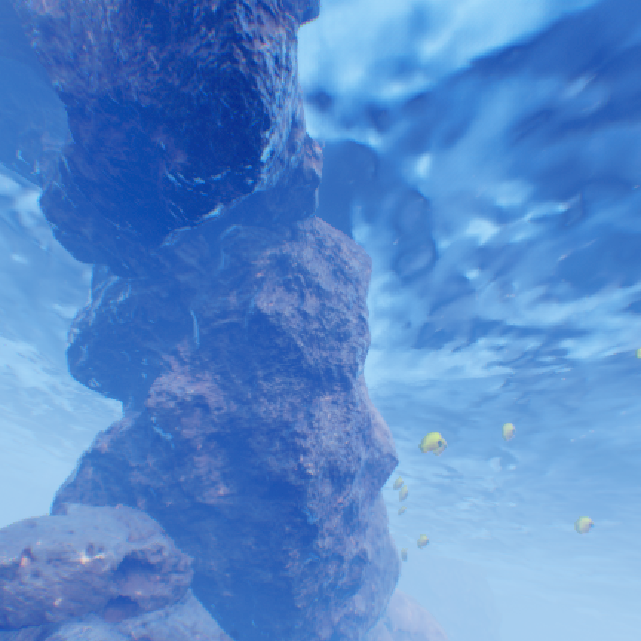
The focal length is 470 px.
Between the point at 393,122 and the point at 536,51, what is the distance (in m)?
2.53

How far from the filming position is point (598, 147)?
896 centimetres

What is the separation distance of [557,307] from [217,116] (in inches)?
395

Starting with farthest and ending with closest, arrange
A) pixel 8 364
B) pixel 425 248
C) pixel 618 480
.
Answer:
1. pixel 8 364
2. pixel 618 480
3. pixel 425 248

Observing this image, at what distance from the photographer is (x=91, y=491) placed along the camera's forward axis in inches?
410

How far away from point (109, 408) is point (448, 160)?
2558 centimetres

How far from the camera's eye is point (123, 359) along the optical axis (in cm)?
1123

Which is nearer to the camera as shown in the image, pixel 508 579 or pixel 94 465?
pixel 94 465

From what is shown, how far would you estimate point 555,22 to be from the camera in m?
7.62

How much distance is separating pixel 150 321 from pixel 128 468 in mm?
3314

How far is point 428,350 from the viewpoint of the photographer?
15.5 meters

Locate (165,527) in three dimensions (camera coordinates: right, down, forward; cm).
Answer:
(-350, 469, 1023)

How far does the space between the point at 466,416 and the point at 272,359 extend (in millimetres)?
11401

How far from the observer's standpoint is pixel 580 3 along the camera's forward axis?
24.2ft

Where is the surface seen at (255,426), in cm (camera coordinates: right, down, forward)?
(-139, 230, 996)

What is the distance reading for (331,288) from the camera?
10.6 metres

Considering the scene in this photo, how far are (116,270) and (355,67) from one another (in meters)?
6.21

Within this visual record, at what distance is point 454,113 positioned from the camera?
905 centimetres

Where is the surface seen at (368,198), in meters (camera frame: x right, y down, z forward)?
(1.07, -2.68, 11.02)

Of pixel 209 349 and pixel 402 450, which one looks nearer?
pixel 209 349

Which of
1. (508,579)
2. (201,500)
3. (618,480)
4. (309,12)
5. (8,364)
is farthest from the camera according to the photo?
(508,579)

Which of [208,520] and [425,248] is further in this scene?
[425,248]

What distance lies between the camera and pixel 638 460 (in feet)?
61.2
